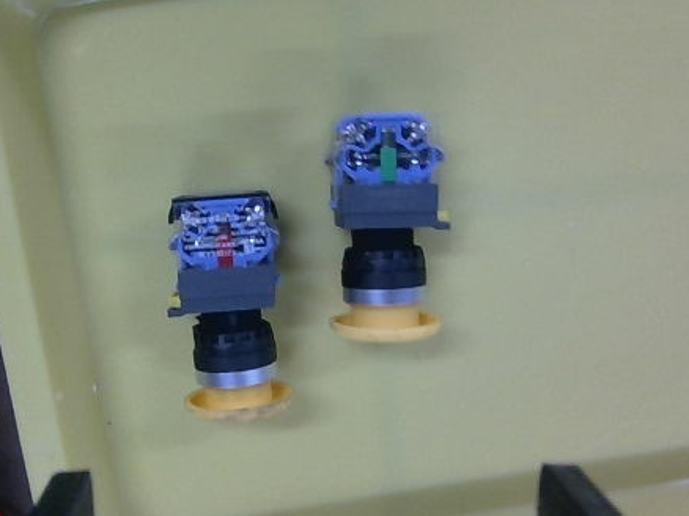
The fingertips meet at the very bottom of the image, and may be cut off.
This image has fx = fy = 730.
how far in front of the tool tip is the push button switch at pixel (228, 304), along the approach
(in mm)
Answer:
85 millimetres
